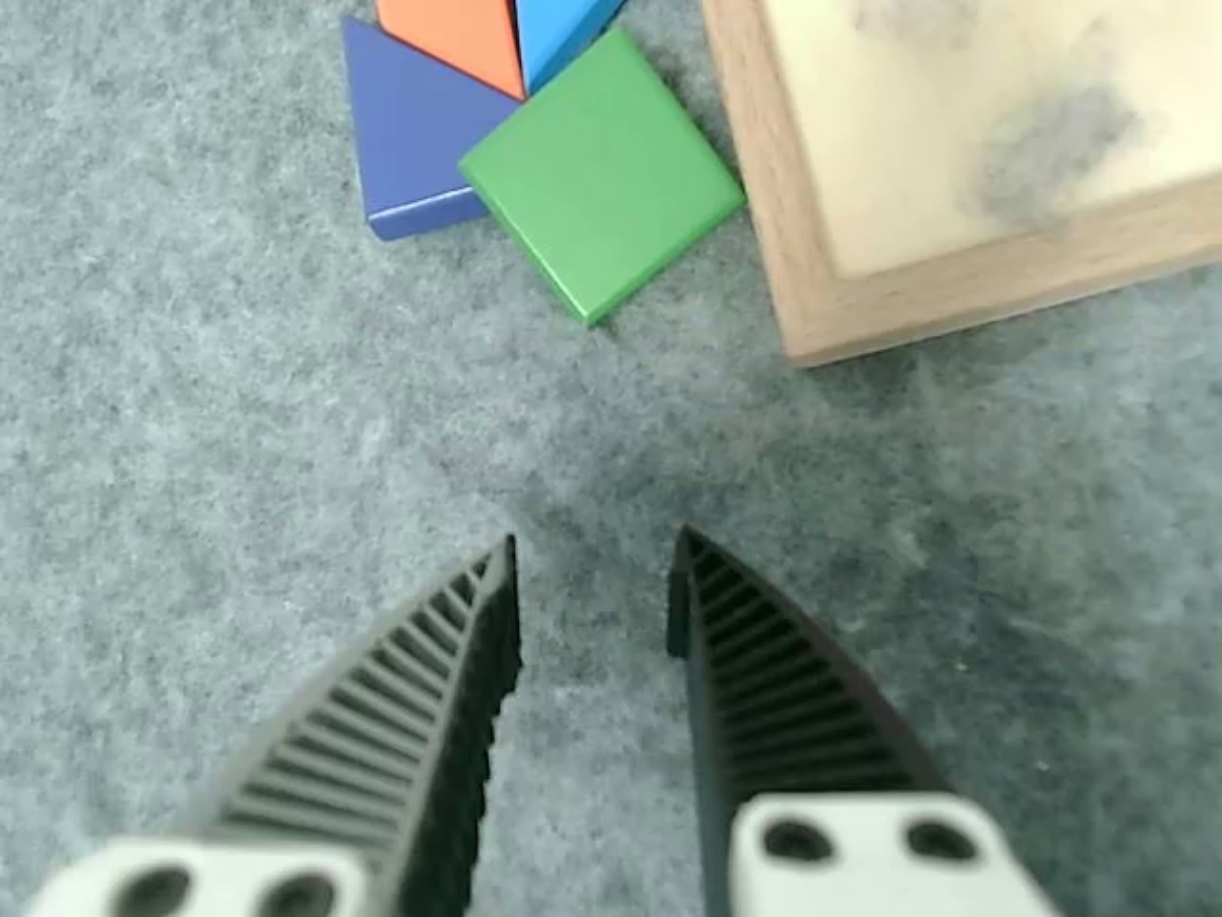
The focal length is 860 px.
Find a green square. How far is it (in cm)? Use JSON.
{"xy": [600, 172], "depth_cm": 14.3}
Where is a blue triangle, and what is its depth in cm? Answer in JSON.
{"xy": [422, 113], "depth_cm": 16.0}
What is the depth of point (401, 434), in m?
0.158
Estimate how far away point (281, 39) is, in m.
0.178
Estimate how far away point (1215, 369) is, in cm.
12.7
